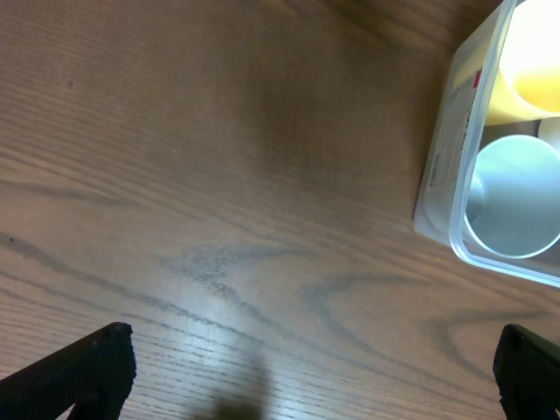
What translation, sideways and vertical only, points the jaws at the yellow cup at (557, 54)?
6.6 inches to the right, 2.2 inches up

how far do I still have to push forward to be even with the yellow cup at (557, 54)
8.1 inches

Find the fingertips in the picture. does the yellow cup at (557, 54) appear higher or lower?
higher

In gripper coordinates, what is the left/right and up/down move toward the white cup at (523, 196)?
6.1 inches to the right, 1.5 inches down

